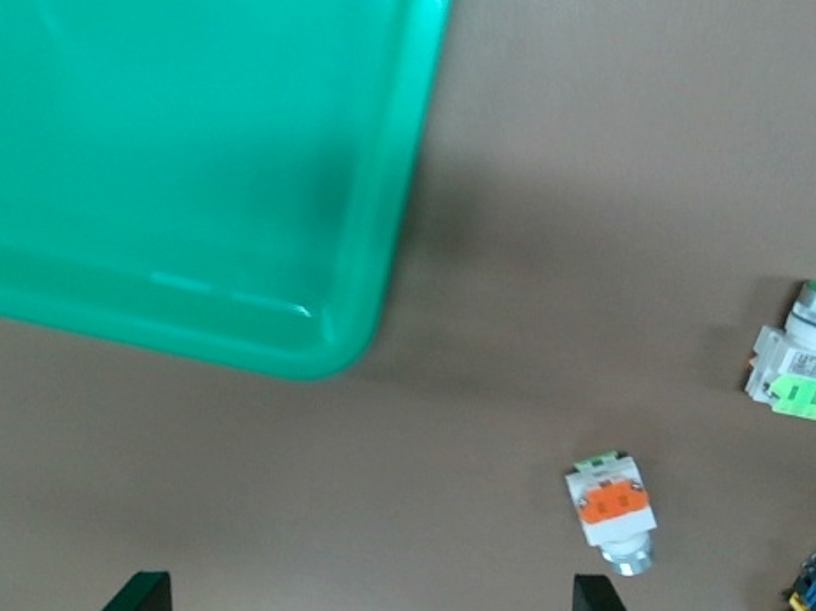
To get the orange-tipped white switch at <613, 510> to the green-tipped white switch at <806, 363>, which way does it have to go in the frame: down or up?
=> up
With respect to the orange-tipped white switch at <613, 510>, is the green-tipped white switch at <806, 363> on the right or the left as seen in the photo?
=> right
